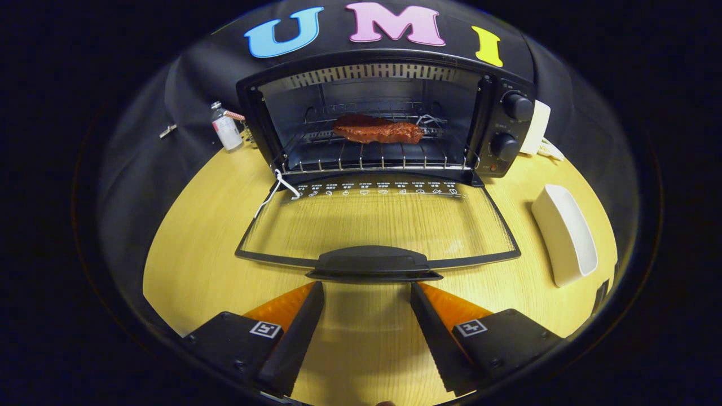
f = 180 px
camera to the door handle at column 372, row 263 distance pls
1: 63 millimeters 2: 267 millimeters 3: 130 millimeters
3
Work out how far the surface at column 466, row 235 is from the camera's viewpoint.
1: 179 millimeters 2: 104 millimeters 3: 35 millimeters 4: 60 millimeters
1
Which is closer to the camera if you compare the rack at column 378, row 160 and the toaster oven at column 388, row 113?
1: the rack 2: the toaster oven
1
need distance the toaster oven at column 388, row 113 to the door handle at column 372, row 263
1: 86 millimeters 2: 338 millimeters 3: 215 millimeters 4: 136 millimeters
2
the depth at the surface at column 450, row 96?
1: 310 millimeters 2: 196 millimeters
2
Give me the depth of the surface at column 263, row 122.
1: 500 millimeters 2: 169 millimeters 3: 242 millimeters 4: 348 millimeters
2
